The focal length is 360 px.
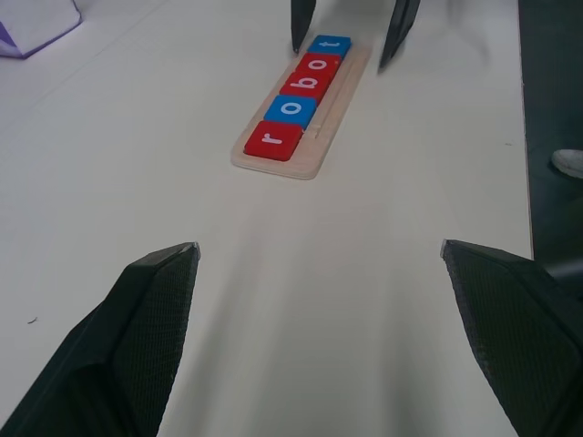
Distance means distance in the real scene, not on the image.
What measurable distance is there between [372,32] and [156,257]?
0.321m

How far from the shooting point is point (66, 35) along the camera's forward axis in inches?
15.80

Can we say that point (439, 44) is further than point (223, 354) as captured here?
Yes

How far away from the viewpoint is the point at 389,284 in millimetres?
180

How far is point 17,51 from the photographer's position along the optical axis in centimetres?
37.5

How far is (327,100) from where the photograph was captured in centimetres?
27.1

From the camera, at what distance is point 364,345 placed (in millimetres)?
164

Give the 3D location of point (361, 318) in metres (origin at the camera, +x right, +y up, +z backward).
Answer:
(0.033, -0.046, -0.172)

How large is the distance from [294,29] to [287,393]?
287mm

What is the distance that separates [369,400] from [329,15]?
34.4 cm

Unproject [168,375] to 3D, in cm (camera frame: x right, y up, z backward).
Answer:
(-2.7, -3.3, -7.8)

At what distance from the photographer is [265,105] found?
0.898ft

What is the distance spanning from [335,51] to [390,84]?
6.3cm

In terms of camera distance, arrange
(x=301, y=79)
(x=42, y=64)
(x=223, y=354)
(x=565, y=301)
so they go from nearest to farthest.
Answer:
(x=565, y=301)
(x=223, y=354)
(x=301, y=79)
(x=42, y=64)

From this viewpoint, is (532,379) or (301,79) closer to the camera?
(532,379)

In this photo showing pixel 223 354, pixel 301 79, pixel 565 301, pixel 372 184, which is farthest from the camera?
pixel 301 79

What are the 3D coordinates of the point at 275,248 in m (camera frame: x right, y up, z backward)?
(-0.009, -0.015, -0.200)

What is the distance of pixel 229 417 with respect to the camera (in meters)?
0.150

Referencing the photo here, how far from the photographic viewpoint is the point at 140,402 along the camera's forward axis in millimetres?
66

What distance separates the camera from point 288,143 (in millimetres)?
241

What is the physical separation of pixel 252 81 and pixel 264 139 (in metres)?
0.079

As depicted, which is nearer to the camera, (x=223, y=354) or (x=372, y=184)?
(x=223, y=354)

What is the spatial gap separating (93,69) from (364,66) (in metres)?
0.258
